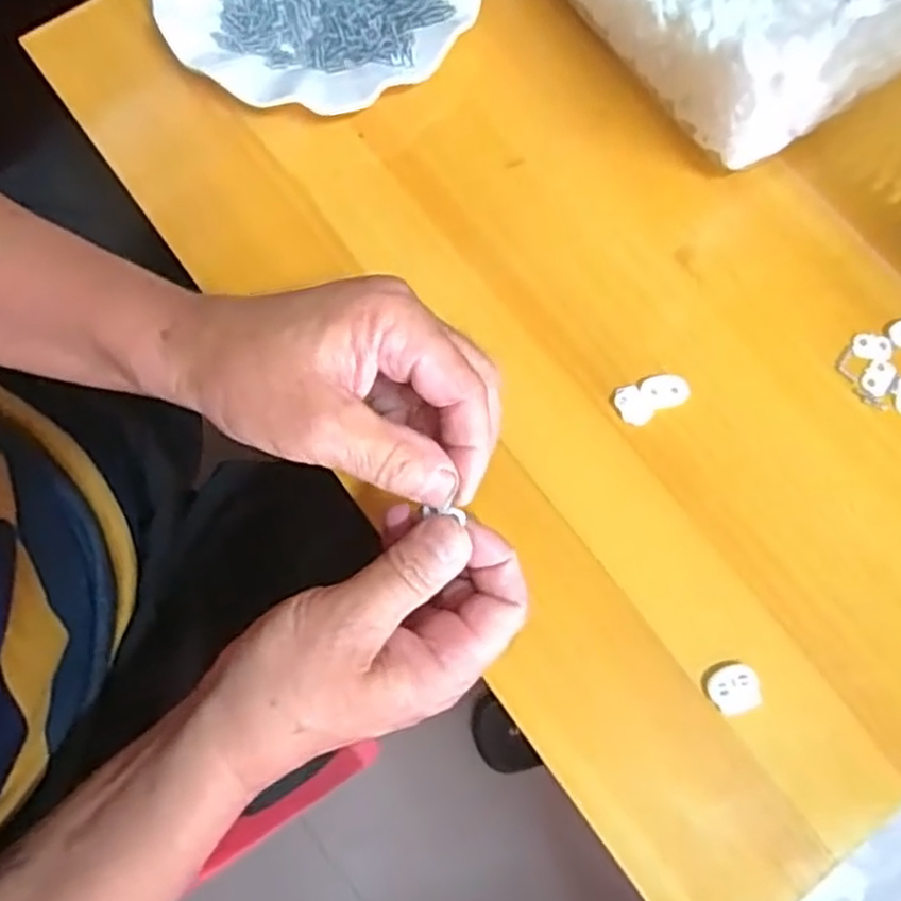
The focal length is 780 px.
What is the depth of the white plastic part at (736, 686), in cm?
34.5
